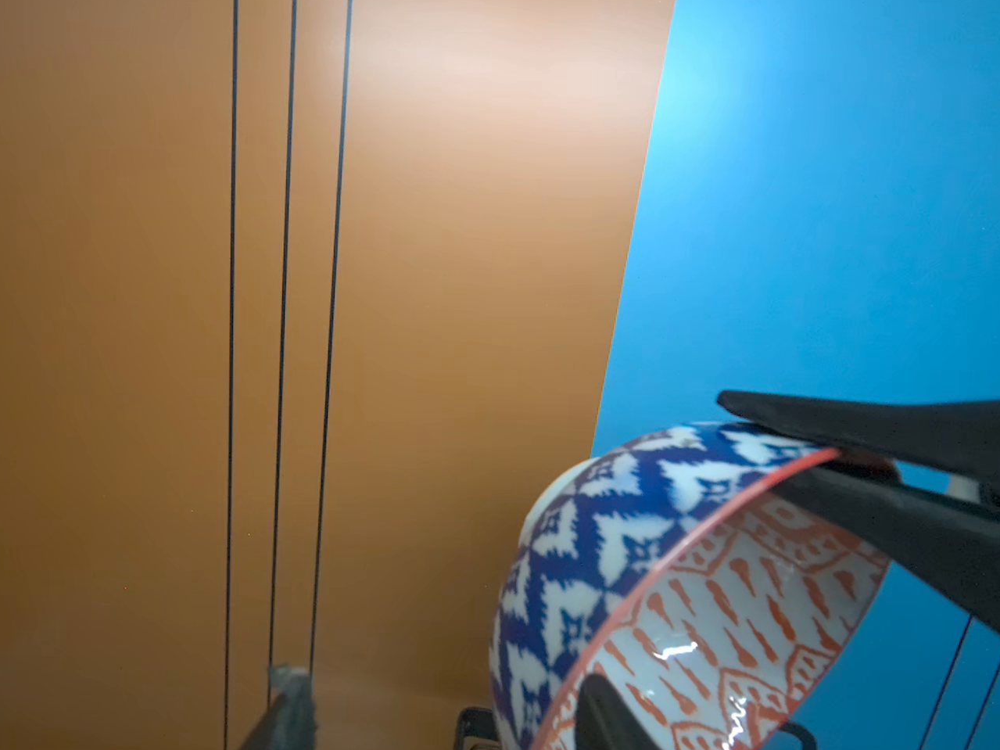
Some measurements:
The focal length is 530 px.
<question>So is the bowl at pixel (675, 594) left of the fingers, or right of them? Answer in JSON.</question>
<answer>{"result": "right"}</answer>
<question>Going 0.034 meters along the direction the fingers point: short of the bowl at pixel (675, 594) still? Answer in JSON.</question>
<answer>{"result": true}</answer>
